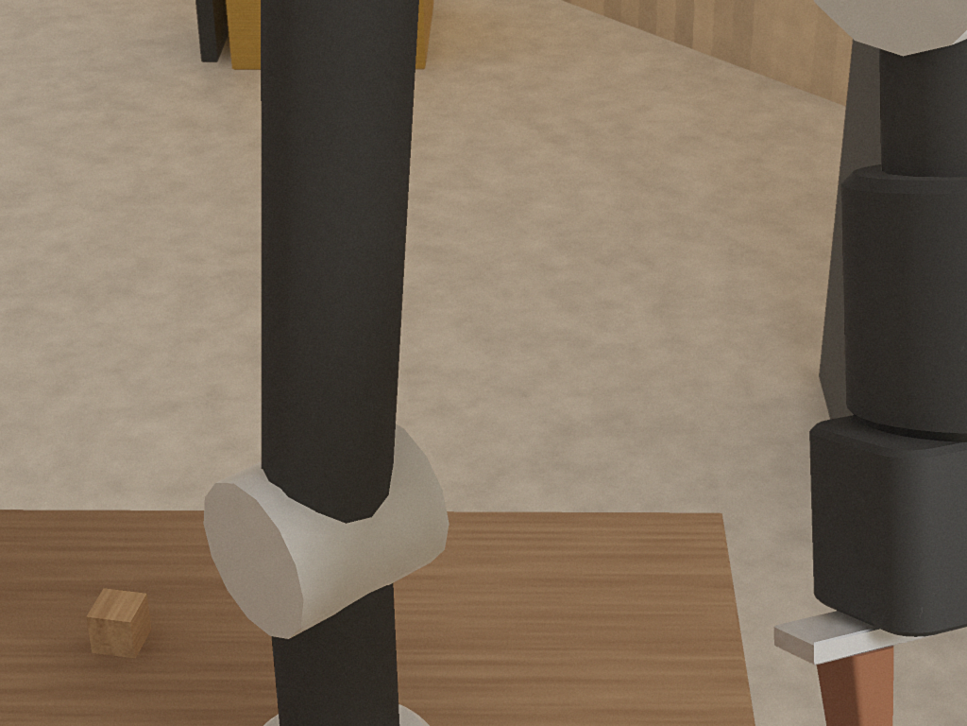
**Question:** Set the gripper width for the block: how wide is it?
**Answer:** Approximately 1.3 inches.

